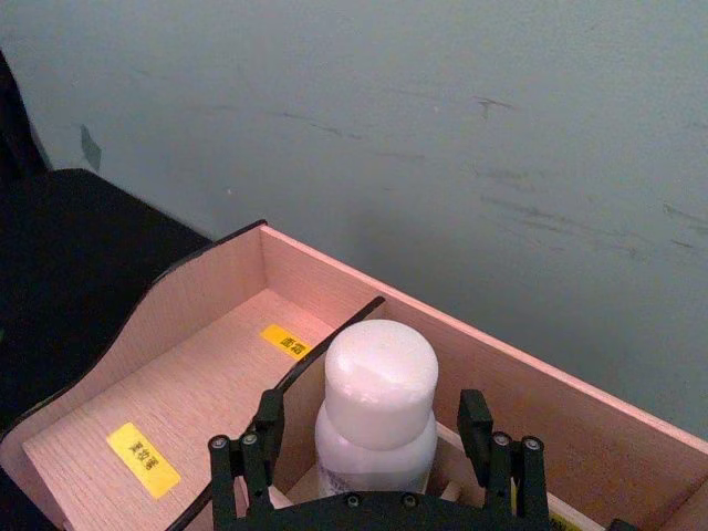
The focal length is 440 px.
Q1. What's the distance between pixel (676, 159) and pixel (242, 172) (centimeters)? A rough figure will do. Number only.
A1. 36

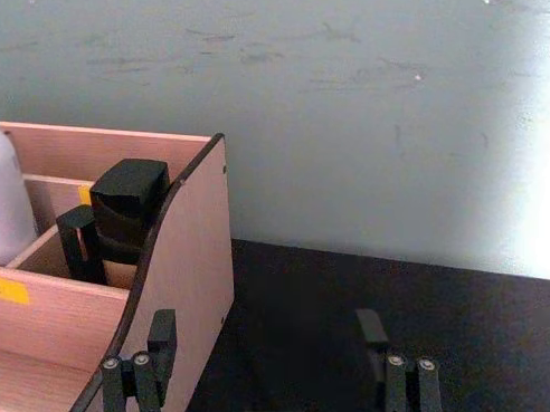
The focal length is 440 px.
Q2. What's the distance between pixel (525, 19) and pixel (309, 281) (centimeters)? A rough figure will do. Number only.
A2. 24

